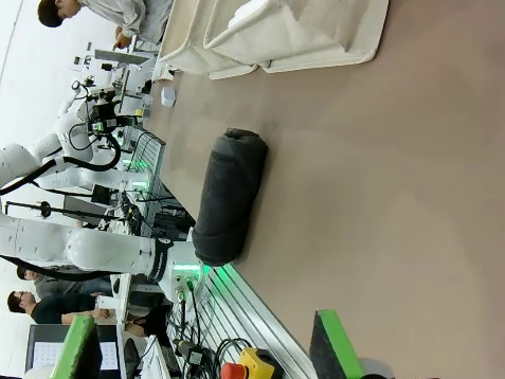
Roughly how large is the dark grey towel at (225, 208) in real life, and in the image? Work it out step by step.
Physical size ≈ 20.5 cm
Edges: (213, 265), (243, 130)
Size in the image = √((243 − 213)² + (265 − 130)²) = 138 px
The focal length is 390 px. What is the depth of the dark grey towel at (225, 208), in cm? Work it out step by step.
Distance from the camera = focal length × physical size / size in the image = 390 × 20.5 / 138 = 57.9 cm
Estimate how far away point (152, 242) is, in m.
1.08
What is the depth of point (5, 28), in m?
4.01
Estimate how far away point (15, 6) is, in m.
3.96
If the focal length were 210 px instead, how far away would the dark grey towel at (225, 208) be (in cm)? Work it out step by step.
Distance from the camera = focal length × physical size / size in the image = 210 × 20.5 / 138 = 31.2 cm
